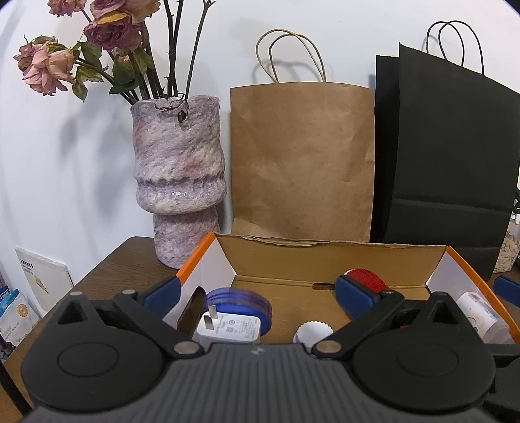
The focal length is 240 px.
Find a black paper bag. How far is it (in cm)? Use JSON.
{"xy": [448, 124], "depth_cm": 22.1}
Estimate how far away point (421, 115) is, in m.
0.226
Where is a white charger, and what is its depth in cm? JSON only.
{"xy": [215, 326], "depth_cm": 17.9}
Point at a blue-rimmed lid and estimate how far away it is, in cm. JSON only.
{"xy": [228, 300], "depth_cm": 19.5}
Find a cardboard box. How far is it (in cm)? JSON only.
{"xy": [296, 275], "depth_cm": 30.8}
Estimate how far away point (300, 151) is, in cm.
30.6
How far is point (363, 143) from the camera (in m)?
0.290
